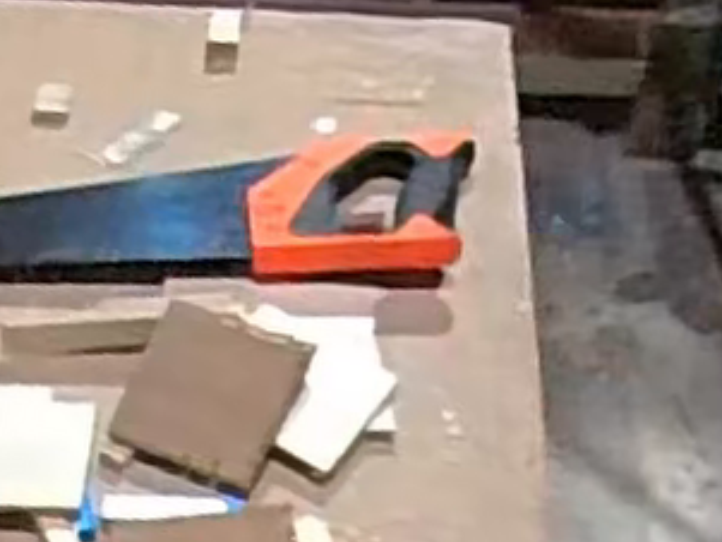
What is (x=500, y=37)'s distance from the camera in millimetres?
1143

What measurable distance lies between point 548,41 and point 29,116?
1.156 meters

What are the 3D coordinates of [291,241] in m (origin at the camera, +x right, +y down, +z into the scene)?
(-0.041, -0.017, 0.933)

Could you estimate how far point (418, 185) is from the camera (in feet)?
3.304

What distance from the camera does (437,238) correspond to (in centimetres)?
94.1

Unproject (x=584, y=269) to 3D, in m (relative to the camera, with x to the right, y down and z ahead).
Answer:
(0.273, -0.002, 2.071)

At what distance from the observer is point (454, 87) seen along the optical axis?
3.572 feet

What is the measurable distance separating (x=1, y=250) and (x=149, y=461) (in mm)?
191

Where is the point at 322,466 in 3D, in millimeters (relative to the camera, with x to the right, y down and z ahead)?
(-21, 105, 864)

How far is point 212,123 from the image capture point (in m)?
1.054

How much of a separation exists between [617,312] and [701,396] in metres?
0.144

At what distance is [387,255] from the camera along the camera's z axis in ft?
3.094

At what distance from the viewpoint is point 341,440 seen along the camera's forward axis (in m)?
0.874

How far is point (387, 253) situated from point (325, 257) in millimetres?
36

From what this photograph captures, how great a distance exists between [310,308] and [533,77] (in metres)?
1.518

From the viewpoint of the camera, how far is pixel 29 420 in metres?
0.866

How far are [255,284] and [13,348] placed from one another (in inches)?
5.88

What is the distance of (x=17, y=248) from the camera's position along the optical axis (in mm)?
959
